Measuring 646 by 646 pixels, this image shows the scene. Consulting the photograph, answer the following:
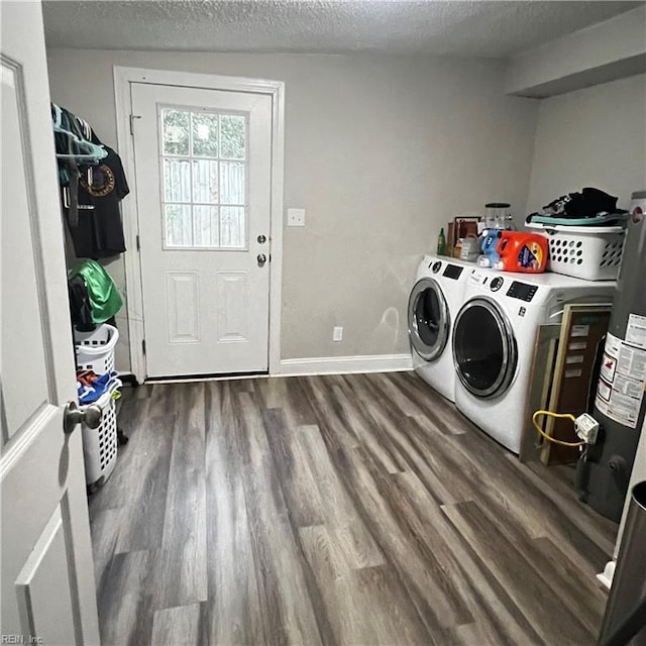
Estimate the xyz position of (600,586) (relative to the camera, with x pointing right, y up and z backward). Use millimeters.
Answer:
(990, -944, -1646)

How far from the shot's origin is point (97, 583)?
1.59 m

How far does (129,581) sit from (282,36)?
2768 mm

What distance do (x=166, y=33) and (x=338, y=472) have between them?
99.5 inches

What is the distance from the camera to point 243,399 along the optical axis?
3078 millimetres

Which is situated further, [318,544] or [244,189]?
[244,189]

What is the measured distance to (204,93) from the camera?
2.91 metres

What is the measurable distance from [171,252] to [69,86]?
3.67 ft

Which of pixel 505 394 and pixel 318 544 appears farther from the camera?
pixel 505 394

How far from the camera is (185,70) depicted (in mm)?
2854

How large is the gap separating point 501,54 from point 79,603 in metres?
3.64

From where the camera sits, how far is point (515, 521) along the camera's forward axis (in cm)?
197

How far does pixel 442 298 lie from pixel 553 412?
40.7 inches

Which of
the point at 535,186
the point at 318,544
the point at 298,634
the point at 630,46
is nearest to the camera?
the point at 298,634

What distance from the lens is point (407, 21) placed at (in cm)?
246

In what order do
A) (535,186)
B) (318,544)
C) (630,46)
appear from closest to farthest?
(318,544) → (630,46) → (535,186)

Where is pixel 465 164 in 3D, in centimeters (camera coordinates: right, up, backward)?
(106, 118, -341)

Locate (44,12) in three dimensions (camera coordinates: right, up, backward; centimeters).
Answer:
(-135, 150, -223)

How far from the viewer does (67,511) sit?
946 mm

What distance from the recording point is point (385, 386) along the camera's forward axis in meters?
3.38

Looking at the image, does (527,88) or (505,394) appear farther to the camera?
(527,88)

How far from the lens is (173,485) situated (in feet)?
7.06

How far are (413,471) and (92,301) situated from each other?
182cm
